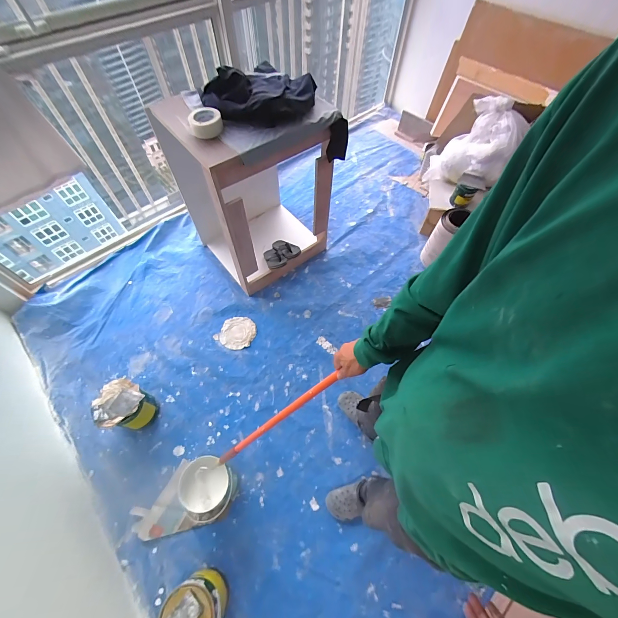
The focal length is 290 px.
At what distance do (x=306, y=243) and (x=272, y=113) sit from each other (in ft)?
2.75

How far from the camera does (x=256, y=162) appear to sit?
41.17 inches

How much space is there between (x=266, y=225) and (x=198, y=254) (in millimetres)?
444

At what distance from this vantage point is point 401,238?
1.84 metres

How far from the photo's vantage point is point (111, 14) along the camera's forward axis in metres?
1.19

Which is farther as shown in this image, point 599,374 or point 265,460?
point 265,460

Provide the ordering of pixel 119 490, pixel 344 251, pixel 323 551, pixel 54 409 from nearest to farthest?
pixel 323 551 → pixel 119 490 → pixel 54 409 → pixel 344 251

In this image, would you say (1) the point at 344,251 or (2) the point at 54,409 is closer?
(2) the point at 54,409

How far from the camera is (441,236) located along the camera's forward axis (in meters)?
1.59

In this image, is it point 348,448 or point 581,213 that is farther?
point 348,448

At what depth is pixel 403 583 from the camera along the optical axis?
3.419ft

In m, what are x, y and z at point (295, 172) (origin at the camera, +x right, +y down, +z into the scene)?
(-0.098, -0.985, 2.122)

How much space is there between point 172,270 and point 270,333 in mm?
723

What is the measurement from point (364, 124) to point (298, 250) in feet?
5.13

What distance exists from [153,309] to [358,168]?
169.5cm

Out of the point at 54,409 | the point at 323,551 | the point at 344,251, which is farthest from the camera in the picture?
the point at 344,251

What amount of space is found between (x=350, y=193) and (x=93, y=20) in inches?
58.62

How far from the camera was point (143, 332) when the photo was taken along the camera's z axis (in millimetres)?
1527

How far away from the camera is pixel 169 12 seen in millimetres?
1221

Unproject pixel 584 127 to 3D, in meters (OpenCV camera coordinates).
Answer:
(0.187, -0.123, 0.201)

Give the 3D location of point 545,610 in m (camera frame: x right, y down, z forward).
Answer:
(0.243, 0.311, 0.305)

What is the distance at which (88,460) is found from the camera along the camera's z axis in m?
1.19

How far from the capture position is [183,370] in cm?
140.7
